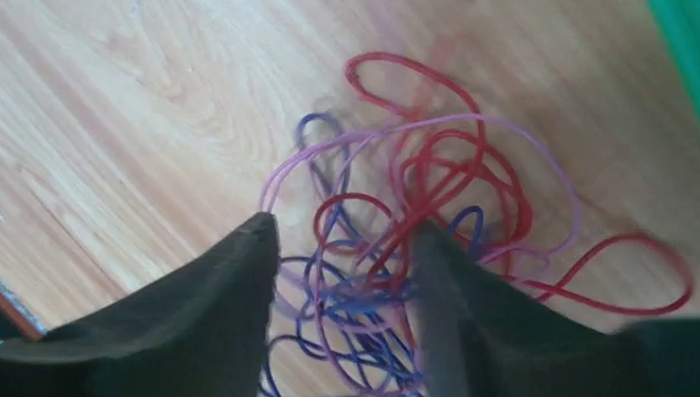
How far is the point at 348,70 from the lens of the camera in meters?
0.163

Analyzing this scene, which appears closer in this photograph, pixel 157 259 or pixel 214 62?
pixel 214 62

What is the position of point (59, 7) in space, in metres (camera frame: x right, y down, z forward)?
(-0.100, -0.066, 0.192)

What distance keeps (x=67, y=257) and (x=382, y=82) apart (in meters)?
0.174

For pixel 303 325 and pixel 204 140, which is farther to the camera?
pixel 303 325

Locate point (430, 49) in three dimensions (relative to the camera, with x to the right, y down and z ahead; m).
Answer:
(0.022, -0.041, 0.152)

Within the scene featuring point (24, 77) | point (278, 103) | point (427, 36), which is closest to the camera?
point (427, 36)

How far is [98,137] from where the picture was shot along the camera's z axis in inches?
8.41

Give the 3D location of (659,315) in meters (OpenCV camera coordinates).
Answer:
(0.091, 0.034, 0.165)

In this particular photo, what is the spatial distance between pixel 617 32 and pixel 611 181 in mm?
40

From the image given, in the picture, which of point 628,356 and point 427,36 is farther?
point 427,36

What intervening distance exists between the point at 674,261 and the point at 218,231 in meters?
0.150

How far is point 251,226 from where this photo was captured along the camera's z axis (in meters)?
0.132

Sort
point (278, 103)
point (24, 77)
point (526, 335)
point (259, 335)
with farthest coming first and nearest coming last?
point (24, 77) → point (278, 103) → point (259, 335) → point (526, 335)

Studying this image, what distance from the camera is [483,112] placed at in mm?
155

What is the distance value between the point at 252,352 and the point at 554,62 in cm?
10.0

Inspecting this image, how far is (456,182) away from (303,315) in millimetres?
84

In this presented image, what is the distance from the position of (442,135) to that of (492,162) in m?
0.016

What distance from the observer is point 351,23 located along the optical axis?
0.156 m

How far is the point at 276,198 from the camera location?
0.641ft

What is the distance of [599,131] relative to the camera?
0.145 m

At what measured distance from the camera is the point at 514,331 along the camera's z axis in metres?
0.073

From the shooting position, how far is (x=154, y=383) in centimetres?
6.3
